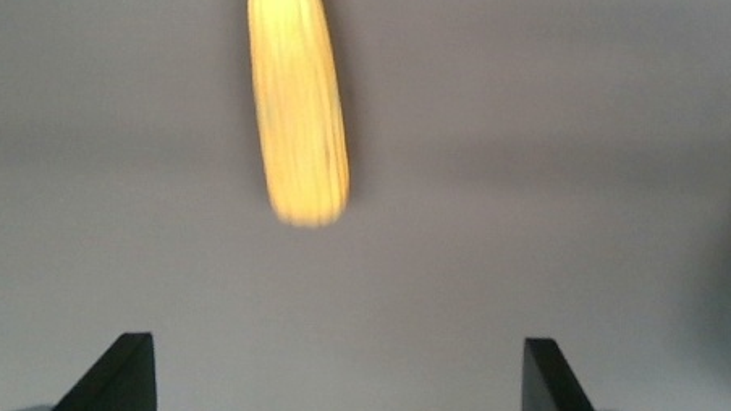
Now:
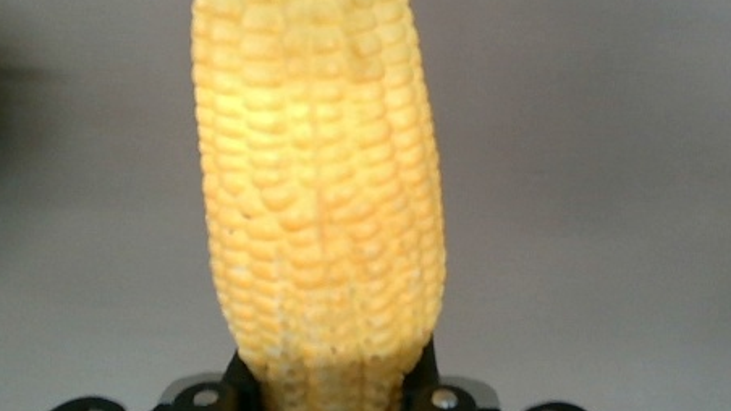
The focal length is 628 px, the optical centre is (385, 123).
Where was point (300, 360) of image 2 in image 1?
out of view
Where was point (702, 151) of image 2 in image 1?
[521, 68]
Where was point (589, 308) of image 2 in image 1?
[426, 248]
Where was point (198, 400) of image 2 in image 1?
on the gripper
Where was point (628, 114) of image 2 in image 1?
[431, 27]
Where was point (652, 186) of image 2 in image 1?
[472, 110]
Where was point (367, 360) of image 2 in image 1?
out of view
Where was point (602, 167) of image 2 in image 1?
[412, 88]
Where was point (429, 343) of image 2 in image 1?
on the gripper
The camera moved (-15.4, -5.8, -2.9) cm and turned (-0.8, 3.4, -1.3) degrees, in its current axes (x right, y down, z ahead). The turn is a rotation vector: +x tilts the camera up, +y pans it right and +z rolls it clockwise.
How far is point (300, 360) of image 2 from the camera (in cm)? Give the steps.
Same point in image 1: out of view, so can't triangulate
Depth by eye ≈ 12.1 cm
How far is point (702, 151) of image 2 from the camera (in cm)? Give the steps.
Same point in image 1: (521, 68)
Lens distortion: small
With the camera's turn undone = (521, 68) rotated by (0.8, -3.4, 1.3) degrees = (484, 62)
Parallax in x = 484 - 702 = -218 px
Pixels from centre = 484 - 385 = 99 px
Depth = (focal length · move right - pixels from centre · move ahead) / parallax = (628 · (-15.4) - 99 · (-2.9)) / (-218) = (-9671.2 - (-287.1)) / (-218) = -9384.1 / (-218) = 43.0 cm
